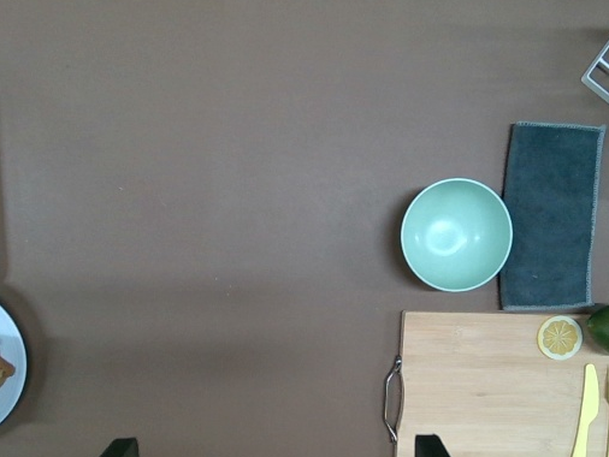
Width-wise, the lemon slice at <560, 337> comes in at 5.8 centimetres.
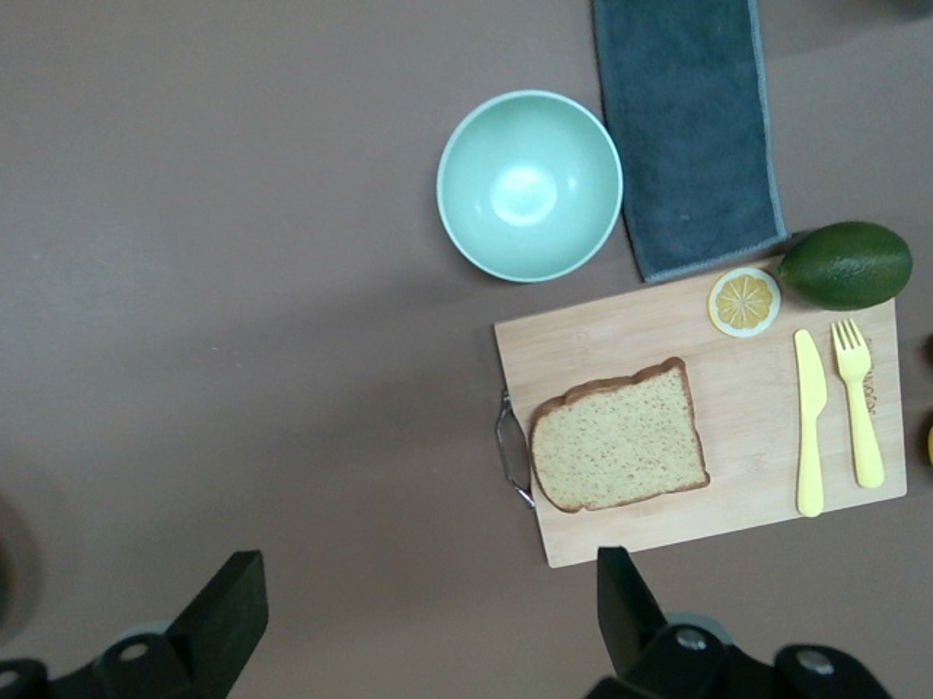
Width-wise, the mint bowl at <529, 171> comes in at 13.4 centimetres.
